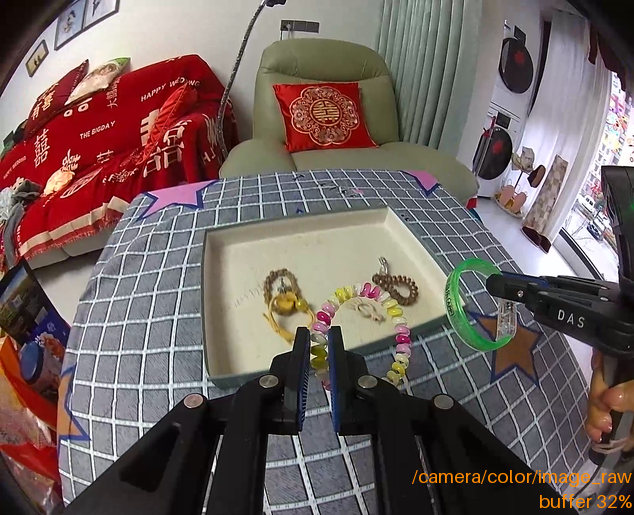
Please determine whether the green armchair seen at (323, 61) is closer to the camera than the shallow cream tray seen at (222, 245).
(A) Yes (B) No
B
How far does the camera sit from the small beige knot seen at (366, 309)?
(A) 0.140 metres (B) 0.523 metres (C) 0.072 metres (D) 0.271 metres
D
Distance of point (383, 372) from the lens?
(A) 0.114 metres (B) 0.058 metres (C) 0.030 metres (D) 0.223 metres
D
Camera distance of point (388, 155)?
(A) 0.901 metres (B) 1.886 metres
A
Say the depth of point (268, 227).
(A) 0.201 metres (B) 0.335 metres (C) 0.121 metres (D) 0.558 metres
B
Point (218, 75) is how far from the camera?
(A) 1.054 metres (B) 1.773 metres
A
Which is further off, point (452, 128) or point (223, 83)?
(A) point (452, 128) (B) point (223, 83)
B
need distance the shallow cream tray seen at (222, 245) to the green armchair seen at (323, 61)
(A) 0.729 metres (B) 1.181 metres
B
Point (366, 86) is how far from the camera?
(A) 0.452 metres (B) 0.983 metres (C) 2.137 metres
B
